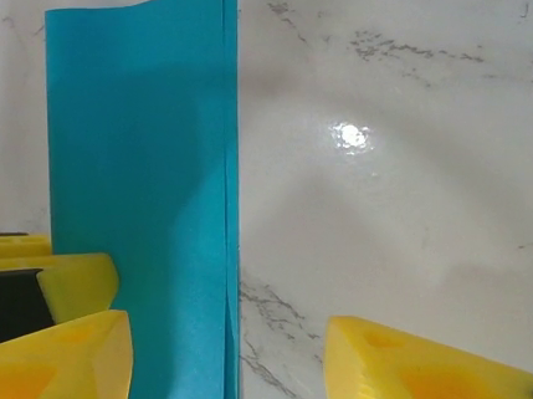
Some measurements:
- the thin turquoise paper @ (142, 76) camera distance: 18.0 centimeters
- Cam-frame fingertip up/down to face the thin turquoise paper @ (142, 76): up
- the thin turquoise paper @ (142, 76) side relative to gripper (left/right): left
